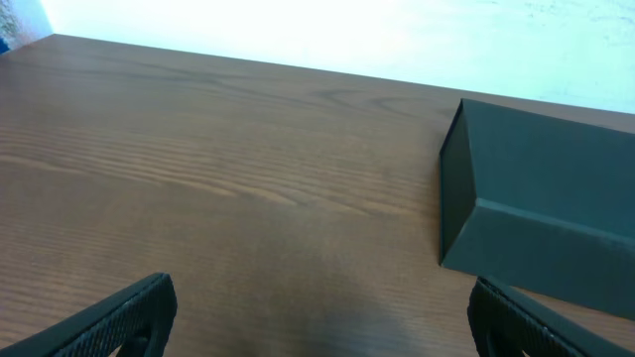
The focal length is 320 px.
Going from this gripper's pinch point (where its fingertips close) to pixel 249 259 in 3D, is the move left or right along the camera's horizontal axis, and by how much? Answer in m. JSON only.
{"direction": "left", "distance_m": 0.059}

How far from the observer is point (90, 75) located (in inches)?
19.20

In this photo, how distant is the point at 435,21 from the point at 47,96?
0.588 metres

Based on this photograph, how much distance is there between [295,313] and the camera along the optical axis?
0.242 metres

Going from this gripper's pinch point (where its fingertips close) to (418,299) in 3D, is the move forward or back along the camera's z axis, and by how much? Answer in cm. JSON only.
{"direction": "forward", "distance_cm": 16.5}

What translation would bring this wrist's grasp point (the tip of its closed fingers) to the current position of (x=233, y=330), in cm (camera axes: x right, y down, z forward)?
(-6.0, 7.4, 13.2)

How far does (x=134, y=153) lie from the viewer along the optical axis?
0.361 metres

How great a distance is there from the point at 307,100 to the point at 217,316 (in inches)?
13.70

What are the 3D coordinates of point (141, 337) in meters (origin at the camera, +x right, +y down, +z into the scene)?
(-0.046, 0.041, 0.082)

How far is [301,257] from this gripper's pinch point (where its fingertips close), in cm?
18.9

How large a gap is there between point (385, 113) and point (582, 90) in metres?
0.392

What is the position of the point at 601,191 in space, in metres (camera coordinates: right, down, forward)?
(0.228, 0.010, 0.259)

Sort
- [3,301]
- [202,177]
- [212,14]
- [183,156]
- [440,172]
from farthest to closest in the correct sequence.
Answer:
1. [212,14]
2. [440,172]
3. [183,156]
4. [202,177]
5. [3,301]

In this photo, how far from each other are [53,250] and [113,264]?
2.09 inches

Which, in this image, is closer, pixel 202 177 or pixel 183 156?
pixel 202 177

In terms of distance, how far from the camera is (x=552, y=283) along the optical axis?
26.6 centimetres

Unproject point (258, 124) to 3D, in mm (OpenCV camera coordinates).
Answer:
(-83, -73, 431)

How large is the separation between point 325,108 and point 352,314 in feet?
1.041

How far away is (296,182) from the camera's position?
35.1cm

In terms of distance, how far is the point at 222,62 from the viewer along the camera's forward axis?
0.572m

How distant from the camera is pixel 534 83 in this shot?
0.579 m

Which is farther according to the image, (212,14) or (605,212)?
(212,14)

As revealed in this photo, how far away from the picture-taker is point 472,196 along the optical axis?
24.6 centimetres

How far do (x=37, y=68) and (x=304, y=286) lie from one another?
0.541 meters

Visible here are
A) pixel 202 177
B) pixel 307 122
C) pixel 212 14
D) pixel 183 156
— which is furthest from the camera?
pixel 212 14

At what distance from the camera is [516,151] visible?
0.956 feet

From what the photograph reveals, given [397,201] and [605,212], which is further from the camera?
[397,201]
